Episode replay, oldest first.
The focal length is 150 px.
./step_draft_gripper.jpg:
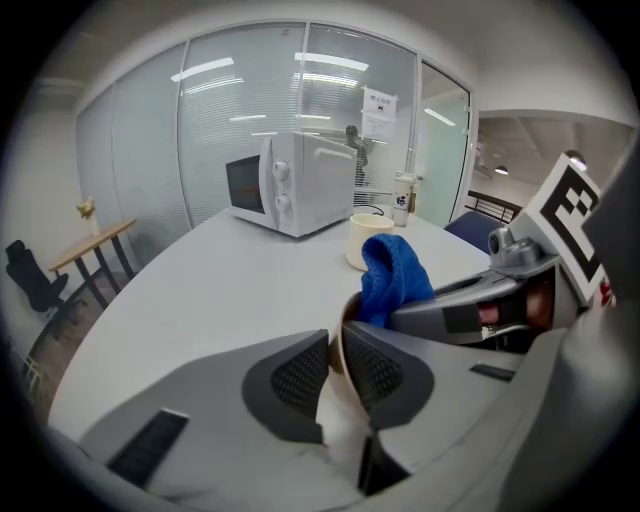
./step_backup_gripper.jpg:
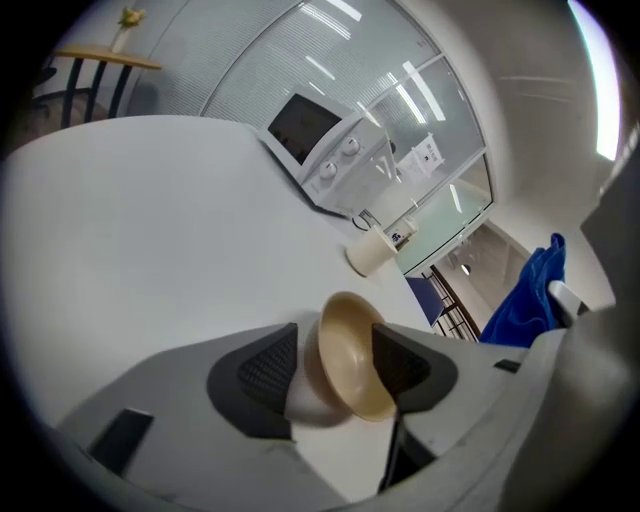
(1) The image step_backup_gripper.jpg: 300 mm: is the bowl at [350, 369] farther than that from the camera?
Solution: No
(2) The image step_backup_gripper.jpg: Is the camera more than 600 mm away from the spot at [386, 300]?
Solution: No
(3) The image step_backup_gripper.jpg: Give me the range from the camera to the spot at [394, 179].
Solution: It's roughly 498 mm from the lens.
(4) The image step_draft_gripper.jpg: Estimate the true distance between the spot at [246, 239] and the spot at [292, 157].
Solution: Close to 248 mm.
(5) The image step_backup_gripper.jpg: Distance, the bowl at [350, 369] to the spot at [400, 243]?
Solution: Straight line: 547 mm.
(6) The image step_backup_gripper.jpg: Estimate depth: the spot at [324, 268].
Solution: Estimated at 240 mm.
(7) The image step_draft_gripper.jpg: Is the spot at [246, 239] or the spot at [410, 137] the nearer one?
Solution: That would be the spot at [246, 239].
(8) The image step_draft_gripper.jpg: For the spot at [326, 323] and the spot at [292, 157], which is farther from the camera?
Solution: The more distant is the spot at [292, 157].
